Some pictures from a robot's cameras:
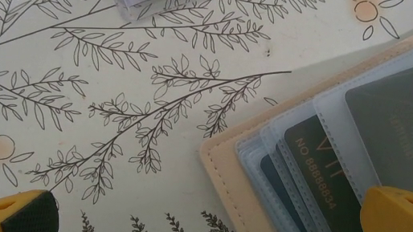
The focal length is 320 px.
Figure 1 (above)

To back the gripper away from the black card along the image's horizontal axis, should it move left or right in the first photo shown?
Left.
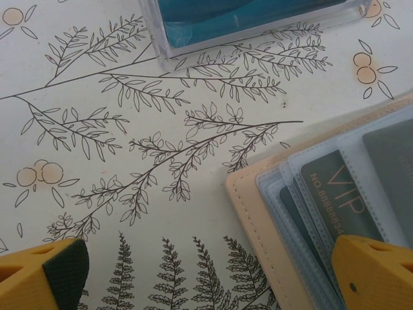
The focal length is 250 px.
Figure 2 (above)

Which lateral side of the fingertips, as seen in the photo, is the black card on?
Right.
